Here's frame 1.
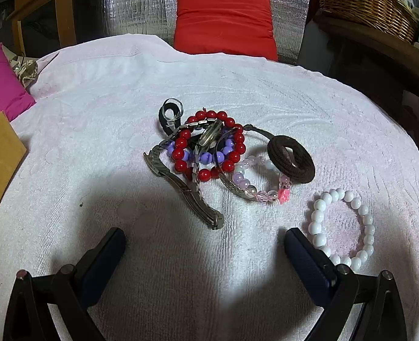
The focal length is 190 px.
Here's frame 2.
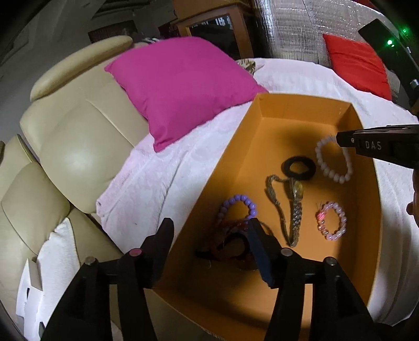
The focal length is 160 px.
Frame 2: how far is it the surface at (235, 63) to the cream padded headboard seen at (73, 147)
21.5 inches
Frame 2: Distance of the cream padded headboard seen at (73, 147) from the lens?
12.1 inches
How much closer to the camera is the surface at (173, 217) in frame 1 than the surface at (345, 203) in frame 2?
1.6 inches
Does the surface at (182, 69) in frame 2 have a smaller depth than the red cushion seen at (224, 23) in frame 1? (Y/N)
Y
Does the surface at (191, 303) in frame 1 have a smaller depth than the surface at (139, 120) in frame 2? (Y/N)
Y
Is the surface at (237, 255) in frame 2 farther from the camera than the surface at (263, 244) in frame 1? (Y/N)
Y
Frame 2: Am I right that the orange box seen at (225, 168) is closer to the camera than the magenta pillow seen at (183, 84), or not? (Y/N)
Y
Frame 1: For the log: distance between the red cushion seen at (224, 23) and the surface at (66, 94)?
23.1 inches
